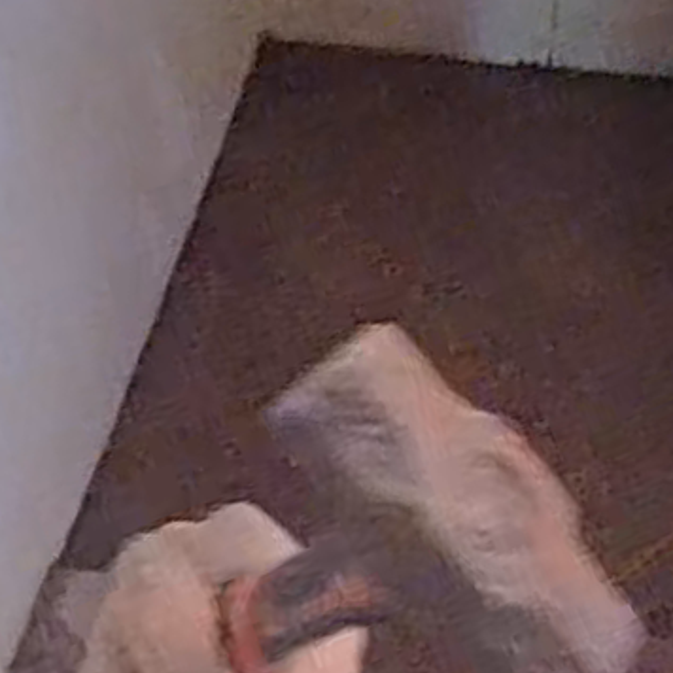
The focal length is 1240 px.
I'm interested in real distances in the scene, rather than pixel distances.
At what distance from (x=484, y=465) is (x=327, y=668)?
15.6 cm

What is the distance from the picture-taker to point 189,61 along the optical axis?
1.603 meters

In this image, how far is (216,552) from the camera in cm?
42.4

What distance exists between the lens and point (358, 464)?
0.294 meters

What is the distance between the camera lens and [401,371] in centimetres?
30.3

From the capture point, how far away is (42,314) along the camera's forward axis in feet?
3.659

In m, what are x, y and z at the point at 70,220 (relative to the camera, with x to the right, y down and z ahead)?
(-0.239, -0.106, 1.173)

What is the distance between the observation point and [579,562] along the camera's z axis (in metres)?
0.305

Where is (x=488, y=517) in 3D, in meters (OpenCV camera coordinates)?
(0.037, 0.044, 0.295)

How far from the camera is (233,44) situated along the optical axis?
1.610m

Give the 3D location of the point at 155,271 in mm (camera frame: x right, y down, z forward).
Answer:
(-188, -68, 1345)

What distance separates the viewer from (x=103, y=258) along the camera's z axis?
1229 mm

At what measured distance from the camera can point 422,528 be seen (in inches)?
11.48
